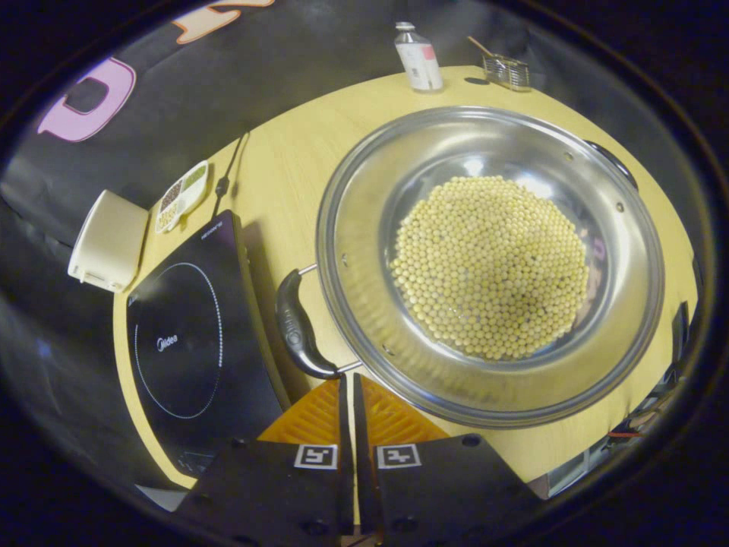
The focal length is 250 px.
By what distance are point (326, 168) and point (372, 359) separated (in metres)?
0.273

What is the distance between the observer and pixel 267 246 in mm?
274

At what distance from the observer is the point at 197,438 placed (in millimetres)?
149

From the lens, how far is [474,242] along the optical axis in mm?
201

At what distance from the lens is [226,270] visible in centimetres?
21.1

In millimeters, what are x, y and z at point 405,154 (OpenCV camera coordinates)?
(40, -126, 202)

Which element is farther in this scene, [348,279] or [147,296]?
[147,296]

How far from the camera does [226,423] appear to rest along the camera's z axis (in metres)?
0.153

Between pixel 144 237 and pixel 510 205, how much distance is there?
27.13 inches

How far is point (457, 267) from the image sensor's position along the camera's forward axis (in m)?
0.198

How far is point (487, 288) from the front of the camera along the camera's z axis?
0.604 ft

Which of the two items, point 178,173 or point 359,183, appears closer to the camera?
point 359,183

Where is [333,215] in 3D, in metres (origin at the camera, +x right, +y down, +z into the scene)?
(-0.022, -0.049, 0.175)

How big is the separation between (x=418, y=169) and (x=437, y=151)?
30mm

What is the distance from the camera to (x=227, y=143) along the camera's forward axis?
415 millimetres

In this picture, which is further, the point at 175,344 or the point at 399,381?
the point at 175,344

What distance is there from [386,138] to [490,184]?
11.6 cm
